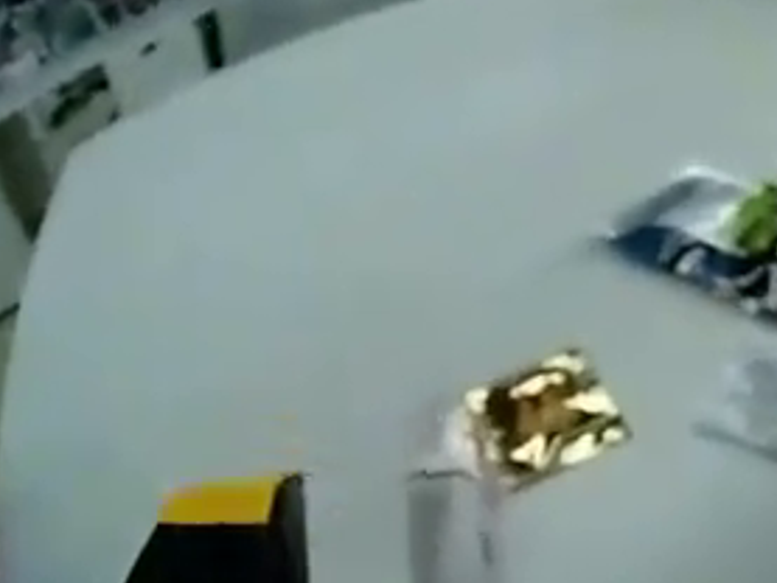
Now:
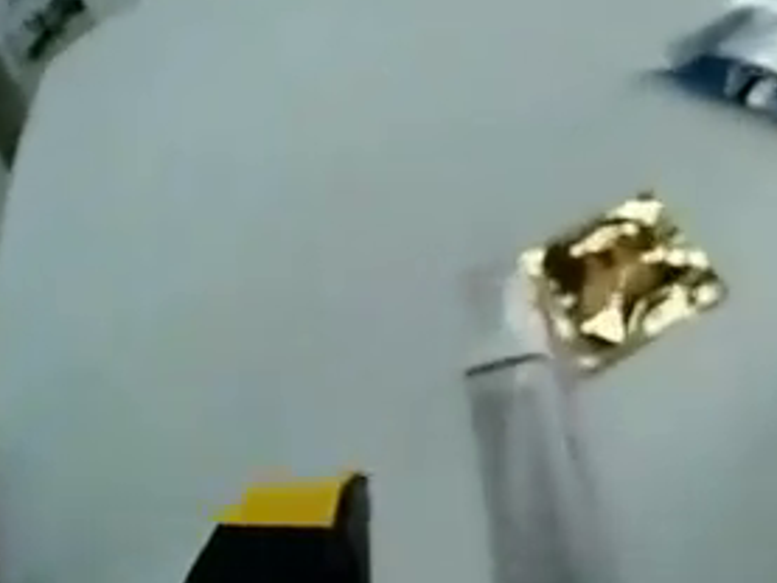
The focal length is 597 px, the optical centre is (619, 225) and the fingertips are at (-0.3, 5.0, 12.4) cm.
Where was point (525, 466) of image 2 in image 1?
[446, 553]
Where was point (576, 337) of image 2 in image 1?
[502, 462]
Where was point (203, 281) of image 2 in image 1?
[202, 378]
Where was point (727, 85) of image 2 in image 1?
[662, 253]
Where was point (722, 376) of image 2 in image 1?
[619, 503]
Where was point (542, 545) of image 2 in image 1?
out of view
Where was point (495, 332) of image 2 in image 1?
[434, 452]
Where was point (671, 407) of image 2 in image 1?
[572, 523]
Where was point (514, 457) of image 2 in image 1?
[438, 545]
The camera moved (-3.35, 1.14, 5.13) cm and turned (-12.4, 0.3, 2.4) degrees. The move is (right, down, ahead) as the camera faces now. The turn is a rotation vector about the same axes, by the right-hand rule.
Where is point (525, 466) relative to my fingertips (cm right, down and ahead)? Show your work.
In image 1: (446, 553)
Lens distortion: too large to triangulate
Depth ≈ 15.1 cm
Right of the camera ≈ -2.5 cm
Down from the camera ≈ 6.5 cm
Offset = (right, down, depth) - fingertips = (-2.5, 6.5, 15.1) - (-0.3, 5.0, 12.4) = (-2.2, 1.5, 2.7) cm
Between the fingers? no
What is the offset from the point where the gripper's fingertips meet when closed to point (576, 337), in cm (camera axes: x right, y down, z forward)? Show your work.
In image 1: (502, 462)
Lens distortion: too large to triangulate
Depth ≈ 21.0 cm
Right of the camera = (x - centre x) × depth / focal length = (576 - 619) × 21.0 / 597 = -1.5 cm
Down from the camera = (y - centre y) × depth / focal length = (337 - 225) × 21.0 / 597 = 3.9 cm
Offset = (right, down, depth) - fingertips = (-1.5, 3.9, 21.0) - (-0.3, 5.0, 12.4) = (-1.2, -1.1, 8.6) cm
Between the fingers? no
